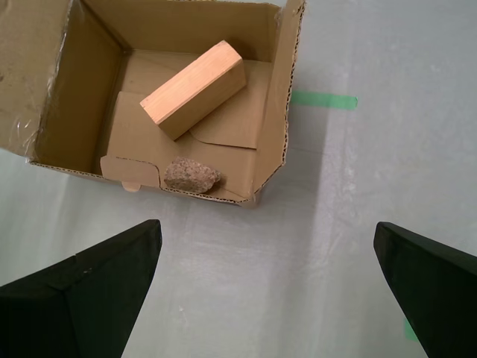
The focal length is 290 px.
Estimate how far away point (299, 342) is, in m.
0.33
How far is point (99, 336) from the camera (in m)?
0.07
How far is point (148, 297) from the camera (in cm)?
36.1
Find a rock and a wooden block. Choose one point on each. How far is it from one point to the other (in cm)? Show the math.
Rock: pixel (191, 175), depth ≈ 35.2 cm
Wooden block: pixel (194, 89), depth ≈ 33.1 cm
Offset across the image ≈ 9.8 cm
Depth offset = 35.2 − 33.1 = 2.1 cm
Straight-line distance = √(offset across the image² + depth offset²) = √(9.8² + 2.1²) = 10.0 cm
